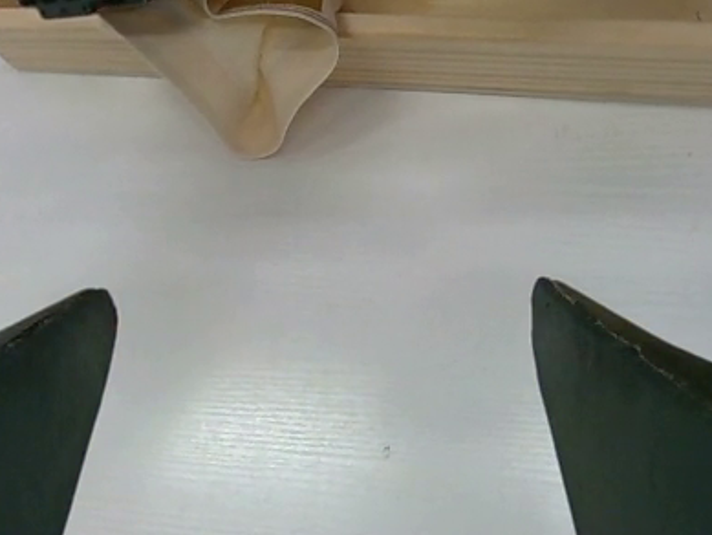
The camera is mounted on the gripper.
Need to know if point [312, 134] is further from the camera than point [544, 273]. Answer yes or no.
Yes.
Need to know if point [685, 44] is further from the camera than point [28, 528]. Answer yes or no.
Yes.
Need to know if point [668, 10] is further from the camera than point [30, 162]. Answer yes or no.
No.
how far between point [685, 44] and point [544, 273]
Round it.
About 13 centimeters.
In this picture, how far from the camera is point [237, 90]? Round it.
About 38 centimeters.
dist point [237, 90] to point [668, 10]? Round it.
About 24 centimeters.
